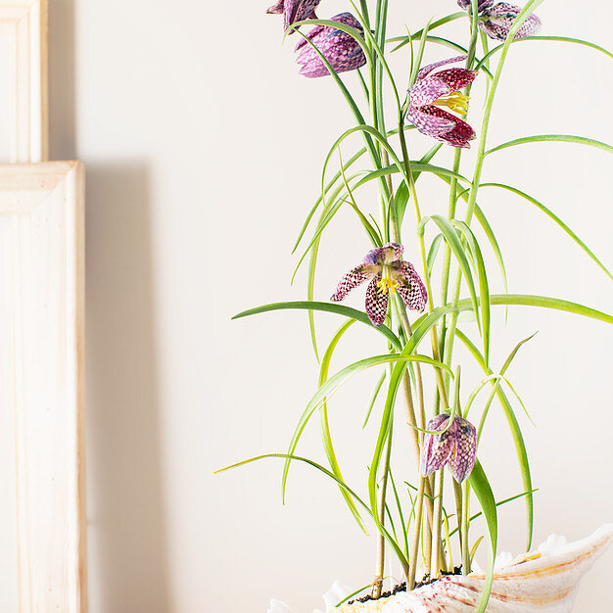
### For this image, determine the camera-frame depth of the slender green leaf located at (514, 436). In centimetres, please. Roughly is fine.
63

